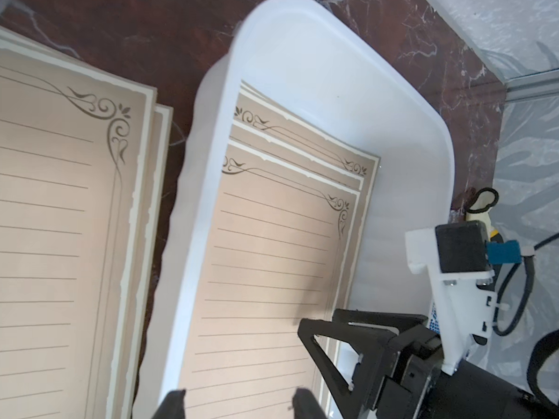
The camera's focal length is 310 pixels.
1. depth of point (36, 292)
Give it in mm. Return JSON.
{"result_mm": 147}
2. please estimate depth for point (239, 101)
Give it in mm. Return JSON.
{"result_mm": 224}
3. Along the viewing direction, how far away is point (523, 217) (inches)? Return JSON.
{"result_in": 25.1}
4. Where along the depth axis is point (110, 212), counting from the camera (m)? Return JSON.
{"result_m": 0.169}
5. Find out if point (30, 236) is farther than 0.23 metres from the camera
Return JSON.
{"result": false}
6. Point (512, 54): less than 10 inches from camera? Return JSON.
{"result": false}
